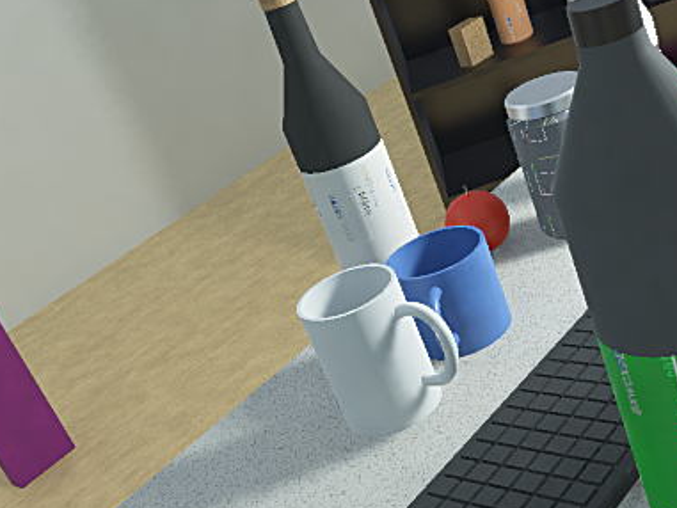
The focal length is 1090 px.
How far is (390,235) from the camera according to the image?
950mm

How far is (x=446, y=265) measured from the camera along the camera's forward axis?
93.0 centimetres

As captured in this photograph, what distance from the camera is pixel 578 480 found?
0.656 meters

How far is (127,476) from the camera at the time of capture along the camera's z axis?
2.359m

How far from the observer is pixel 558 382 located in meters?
0.756

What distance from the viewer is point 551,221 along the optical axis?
0.981m
